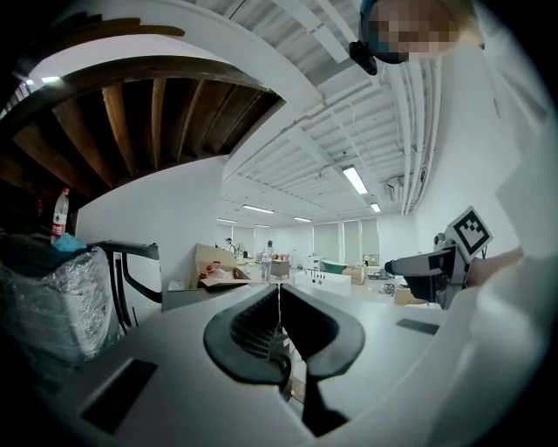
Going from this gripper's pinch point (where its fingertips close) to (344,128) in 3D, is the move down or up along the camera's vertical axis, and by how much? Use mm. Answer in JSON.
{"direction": "up", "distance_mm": 1058}

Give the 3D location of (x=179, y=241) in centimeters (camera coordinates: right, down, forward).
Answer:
(-118.6, 23.5, 138.2)

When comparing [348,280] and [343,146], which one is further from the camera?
[348,280]

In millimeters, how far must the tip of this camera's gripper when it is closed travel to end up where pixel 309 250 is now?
6298

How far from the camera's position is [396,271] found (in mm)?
177

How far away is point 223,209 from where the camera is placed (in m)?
4.454

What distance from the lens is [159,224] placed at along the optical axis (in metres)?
1.222

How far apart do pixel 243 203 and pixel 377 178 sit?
12.641 feet

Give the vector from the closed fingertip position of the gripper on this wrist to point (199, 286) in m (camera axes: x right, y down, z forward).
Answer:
(-0.668, 0.498, 0.853)

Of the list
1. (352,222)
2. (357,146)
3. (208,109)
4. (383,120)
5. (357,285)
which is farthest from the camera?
(352,222)

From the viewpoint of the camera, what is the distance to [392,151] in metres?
1.566

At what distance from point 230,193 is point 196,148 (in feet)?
7.540

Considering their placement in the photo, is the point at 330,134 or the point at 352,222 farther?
the point at 352,222

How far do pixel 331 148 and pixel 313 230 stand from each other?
4.676m

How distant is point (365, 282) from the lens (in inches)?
160.96

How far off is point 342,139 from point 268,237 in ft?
17.439

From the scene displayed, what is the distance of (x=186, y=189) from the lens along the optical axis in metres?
1.459

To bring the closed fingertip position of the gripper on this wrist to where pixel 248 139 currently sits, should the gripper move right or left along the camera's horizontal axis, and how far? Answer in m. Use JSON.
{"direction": "left", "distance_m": 0.349}

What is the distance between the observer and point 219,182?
1.810 metres

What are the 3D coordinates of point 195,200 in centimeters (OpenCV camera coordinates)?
(-105.9, -28.4, 155.5)

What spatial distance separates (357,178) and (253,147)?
1.689 metres

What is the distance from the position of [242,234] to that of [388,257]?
6.124 meters

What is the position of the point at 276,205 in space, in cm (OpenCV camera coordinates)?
(-0.5, -58.6, 464.8)

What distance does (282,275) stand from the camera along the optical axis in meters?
5.171

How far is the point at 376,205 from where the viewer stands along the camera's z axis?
10.967ft

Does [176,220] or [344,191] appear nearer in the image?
[176,220]

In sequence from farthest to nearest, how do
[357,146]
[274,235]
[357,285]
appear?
[274,235]
[357,285]
[357,146]
